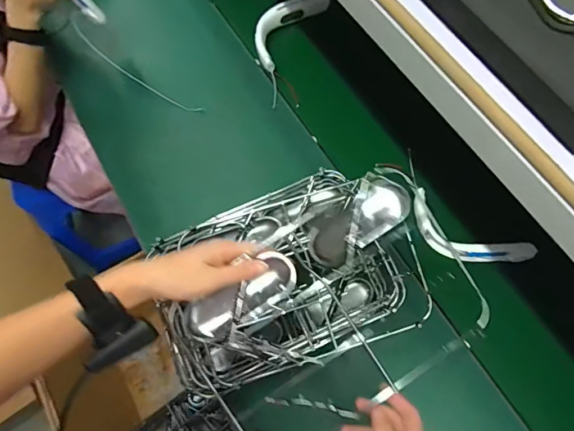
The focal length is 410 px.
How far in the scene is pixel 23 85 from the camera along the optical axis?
88.7cm

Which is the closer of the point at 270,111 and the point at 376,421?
the point at 376,421

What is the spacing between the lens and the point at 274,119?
2.918 feet

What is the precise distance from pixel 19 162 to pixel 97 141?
27.3cm

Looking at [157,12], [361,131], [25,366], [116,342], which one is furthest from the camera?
[157,12]

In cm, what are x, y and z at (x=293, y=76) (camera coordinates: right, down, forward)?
(2.4, -32.8, 99.9)

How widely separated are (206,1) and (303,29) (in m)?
0.280

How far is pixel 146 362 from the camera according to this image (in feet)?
4.707

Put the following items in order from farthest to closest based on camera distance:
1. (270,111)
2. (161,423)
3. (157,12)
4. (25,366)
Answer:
(161,423) > (157,12) > (270,111) > (25,366)

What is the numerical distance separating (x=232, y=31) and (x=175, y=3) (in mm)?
174

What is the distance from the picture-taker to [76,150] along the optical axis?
3.542 ft

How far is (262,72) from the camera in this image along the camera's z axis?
0.945 meters

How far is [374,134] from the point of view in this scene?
995 millimetres

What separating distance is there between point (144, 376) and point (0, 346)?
116.3cm

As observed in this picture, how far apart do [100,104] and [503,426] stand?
39.47 inches

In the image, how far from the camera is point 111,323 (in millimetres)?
430

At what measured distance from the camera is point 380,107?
100.9 cm

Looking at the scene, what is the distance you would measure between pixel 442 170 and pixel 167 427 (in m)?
1.096

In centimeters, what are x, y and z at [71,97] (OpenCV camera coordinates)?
(-45.9, -25.4, 98.3)

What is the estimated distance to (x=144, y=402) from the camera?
4.655 ft

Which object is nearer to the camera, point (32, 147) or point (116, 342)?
point (116, 342)

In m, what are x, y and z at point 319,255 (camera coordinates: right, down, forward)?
(0.039, 0.046, 0.465)
